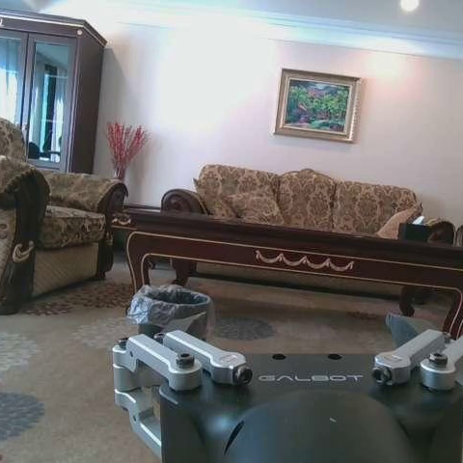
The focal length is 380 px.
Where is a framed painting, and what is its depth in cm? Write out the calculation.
Pixel: (316, 108)
Edge pixels: (279, 101), (357, 110)
Size in pixels = √((357 - 279)² + (110 - 101)²) = 79 px
Actual size ≈ 78.4 cm
Depth = focal length × actual size / size in pixels = 380 × 78.4 / 79 = 377.1 cm
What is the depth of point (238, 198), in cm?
331.2
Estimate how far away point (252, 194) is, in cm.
338.1
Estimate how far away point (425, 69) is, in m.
3.743
